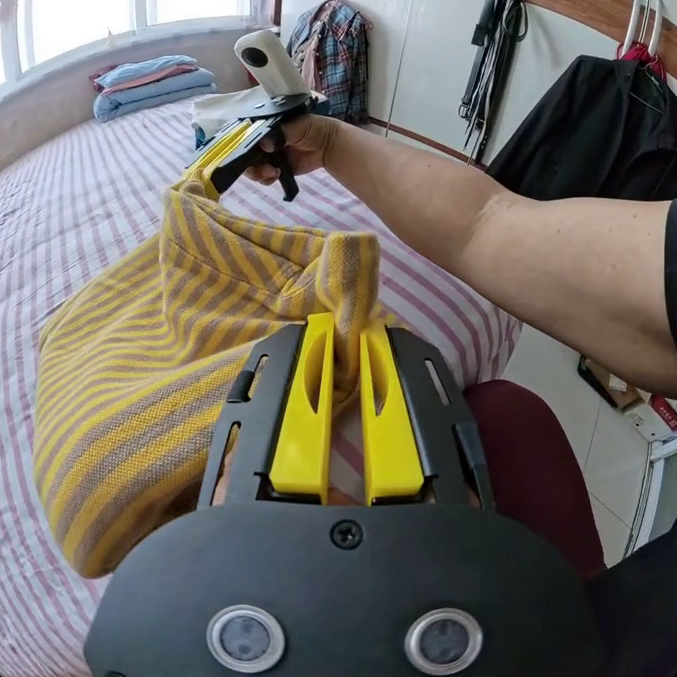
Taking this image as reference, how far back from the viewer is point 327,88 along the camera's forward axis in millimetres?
1244

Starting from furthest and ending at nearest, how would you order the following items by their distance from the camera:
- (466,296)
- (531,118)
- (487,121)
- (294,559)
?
(487,121), (531,118), (466,296), (294,559)

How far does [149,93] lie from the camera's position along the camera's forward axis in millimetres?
961

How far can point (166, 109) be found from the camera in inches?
37.53

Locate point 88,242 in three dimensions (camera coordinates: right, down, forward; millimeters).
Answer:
(-542, -195, 439)

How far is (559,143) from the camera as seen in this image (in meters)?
0.772

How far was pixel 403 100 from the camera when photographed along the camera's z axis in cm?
126.0

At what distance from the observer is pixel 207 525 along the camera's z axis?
0.049 m

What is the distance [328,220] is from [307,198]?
3.53 inches

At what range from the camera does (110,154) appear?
0.677 meters

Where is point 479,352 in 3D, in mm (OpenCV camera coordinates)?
(230, 25, 428)

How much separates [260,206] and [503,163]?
1.172 metres

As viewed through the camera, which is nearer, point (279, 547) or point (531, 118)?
point (279, 547)

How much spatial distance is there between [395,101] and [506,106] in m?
0.677

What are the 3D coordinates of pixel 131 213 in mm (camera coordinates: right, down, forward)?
(-474, -275, 498)

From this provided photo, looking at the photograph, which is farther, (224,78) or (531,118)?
(224,78)

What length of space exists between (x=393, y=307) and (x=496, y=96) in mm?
1418

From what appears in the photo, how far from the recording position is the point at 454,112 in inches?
44.54

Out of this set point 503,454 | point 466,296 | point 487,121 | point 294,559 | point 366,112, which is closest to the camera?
point 294,559

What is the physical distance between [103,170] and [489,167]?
1.576 metres

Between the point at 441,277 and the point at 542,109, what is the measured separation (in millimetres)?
1112

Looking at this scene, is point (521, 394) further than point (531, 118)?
No

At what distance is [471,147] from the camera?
47.29 inches
